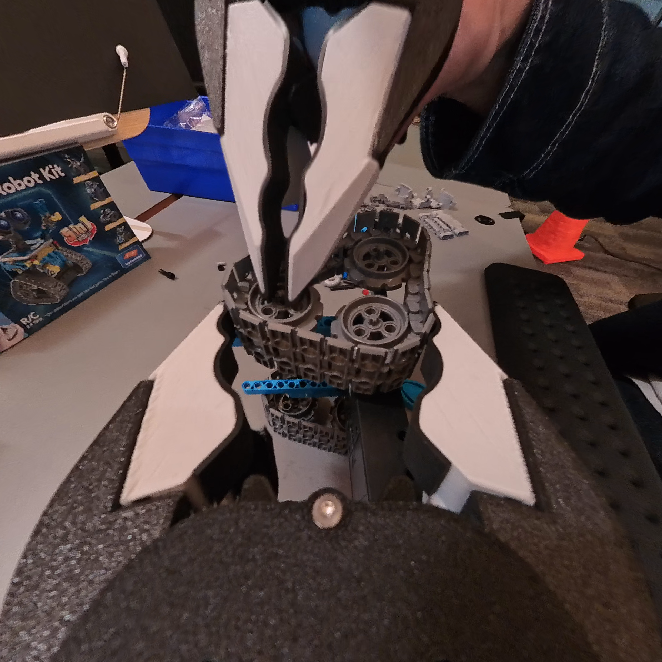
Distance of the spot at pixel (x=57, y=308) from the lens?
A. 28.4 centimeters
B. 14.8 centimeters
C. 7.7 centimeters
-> A.
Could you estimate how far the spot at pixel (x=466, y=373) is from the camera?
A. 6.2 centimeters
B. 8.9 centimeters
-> B.
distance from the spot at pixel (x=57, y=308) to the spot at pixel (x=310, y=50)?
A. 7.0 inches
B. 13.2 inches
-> B.
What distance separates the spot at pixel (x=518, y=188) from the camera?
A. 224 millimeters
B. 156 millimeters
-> A.
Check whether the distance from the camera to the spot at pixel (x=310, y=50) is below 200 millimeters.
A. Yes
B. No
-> A.
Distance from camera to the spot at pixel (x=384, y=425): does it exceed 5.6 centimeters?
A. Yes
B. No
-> A.
